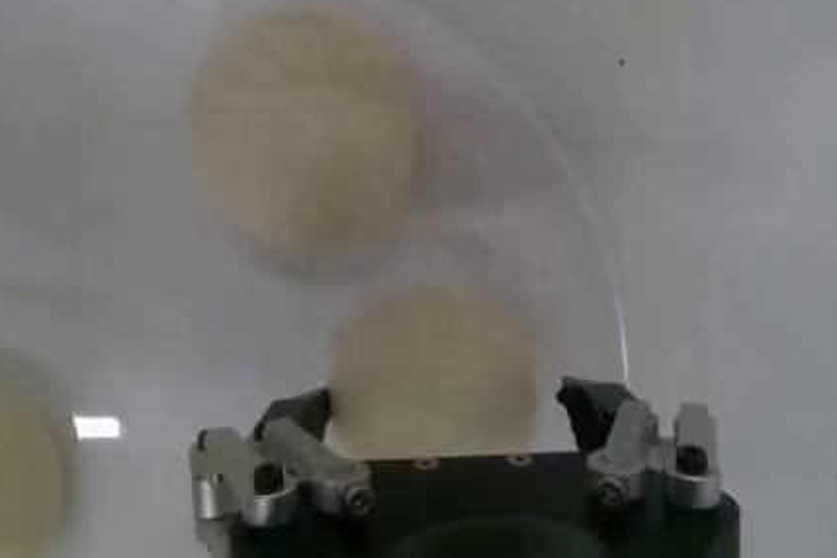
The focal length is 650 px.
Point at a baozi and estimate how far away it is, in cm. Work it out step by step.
Position in the image: (431, 365)
Edges: (331, 372), (536, 372)
Apparent size = 536 - 331 = 205 px
Actual size: about 8.7 cm
Depth = focal length * actual size / apparent size = 650 * 8.7 / 205 = 27.6 cm
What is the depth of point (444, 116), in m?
0.256
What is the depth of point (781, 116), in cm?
34.8
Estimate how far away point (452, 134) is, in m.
0.259
